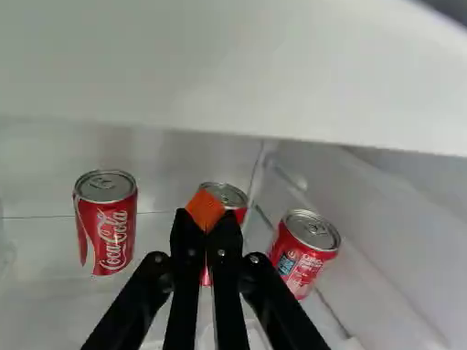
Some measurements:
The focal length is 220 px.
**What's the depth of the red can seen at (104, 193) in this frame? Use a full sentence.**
In this image, the depth of the red can seen at (104, 193) is roughly 19.8 cm.

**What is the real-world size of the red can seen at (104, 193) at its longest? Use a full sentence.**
The estimated length of the red can seen at (104, 193) is 11.0 cm.

